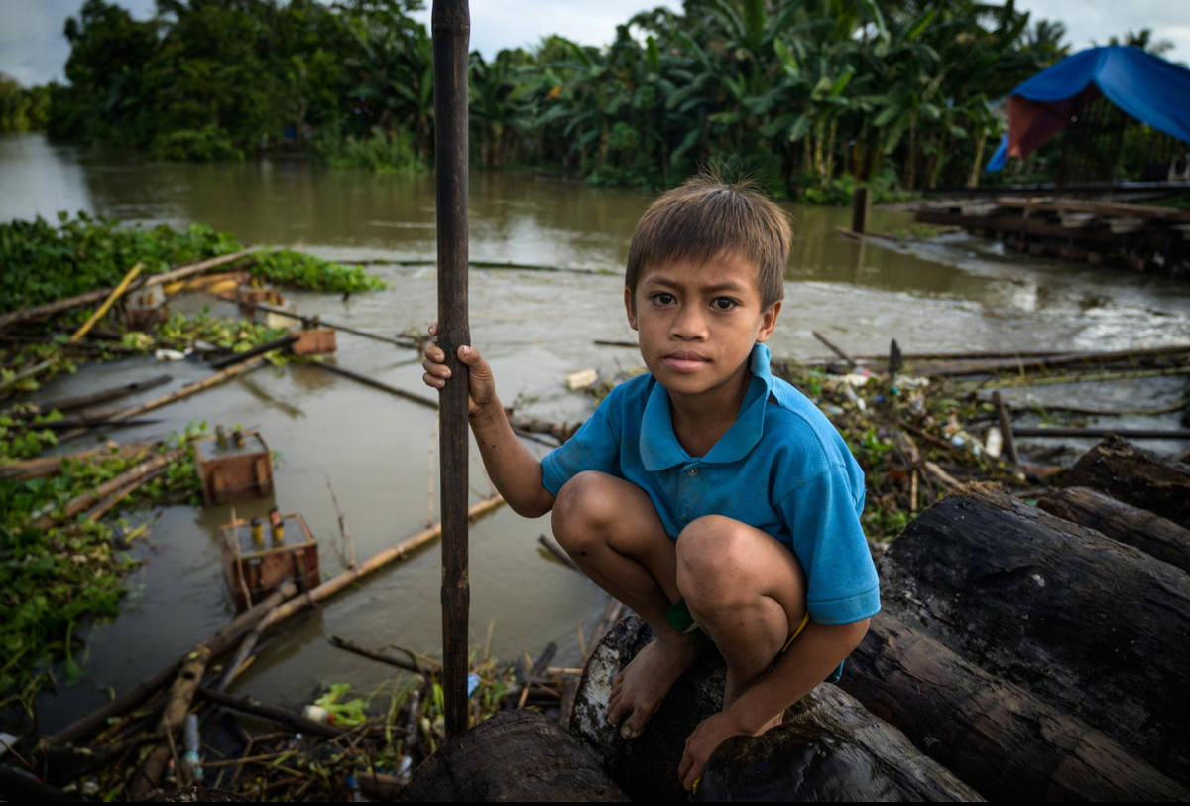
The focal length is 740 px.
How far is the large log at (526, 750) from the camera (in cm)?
127.5
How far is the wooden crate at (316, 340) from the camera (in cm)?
557.4
